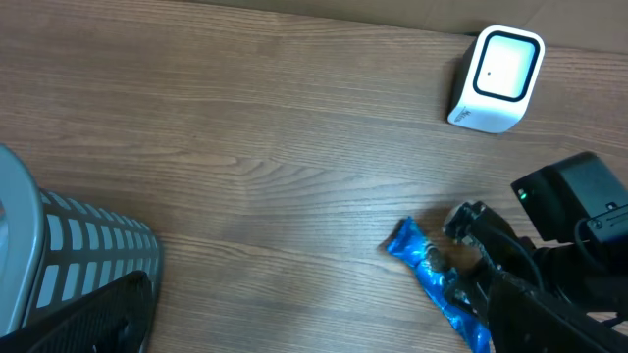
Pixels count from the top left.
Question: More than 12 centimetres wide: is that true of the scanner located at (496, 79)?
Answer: nope

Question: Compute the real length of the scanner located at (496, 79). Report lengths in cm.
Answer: 14.0 centimetres

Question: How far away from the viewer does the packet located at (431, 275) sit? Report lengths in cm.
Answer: 42.0 centimetres

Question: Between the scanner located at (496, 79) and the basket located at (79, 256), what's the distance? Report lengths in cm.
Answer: 50.1 centimetres

